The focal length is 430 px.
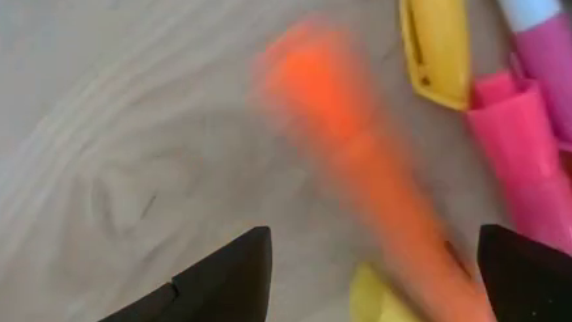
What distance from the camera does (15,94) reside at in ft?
0.388

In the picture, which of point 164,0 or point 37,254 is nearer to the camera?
point 164,0

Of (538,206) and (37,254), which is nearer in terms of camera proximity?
(538,206)

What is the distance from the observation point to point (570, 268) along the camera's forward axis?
0.236ft

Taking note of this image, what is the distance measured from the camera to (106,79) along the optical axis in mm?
115

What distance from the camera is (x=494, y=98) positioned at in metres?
0.100

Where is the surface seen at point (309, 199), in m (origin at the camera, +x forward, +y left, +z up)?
(0.119, -0.007, -0.011)

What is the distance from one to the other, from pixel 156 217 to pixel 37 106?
0.138 ft

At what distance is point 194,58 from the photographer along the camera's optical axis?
0.367 ft

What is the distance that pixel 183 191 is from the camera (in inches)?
4.77

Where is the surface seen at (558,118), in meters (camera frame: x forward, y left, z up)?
(0.099, -0.068, 0.011)

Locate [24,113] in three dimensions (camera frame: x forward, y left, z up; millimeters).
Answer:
(119, 69, 13)

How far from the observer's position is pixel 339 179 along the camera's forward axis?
0.116 m

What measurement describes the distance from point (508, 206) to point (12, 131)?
134 mm

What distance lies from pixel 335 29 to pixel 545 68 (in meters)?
0.053

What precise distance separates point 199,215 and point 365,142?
0.051 m

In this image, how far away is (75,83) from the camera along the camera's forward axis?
11.6 cm

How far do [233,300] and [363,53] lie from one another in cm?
6.7

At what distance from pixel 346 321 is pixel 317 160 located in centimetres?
5.1

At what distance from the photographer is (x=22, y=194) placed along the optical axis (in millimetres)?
125
